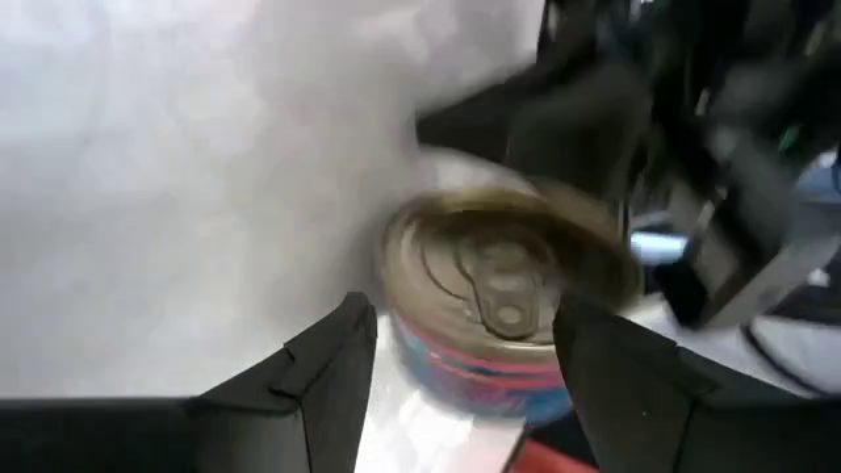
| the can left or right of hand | right |
